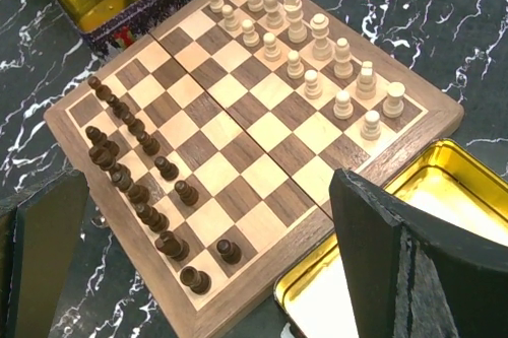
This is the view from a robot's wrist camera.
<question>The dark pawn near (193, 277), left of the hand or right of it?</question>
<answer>left</answer>
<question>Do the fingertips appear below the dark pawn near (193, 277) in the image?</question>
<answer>no</answer>
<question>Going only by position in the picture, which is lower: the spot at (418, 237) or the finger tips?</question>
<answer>the spot at (418, 237)</answer>
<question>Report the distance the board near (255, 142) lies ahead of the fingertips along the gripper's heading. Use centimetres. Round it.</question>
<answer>15 cm</answer>
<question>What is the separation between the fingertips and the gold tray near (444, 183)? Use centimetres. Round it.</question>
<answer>27 cm</answer>
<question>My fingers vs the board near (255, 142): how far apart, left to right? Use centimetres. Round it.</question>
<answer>right: 3 cm</answer>
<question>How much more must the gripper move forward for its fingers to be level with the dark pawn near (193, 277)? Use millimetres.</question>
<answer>37 mm</answer>
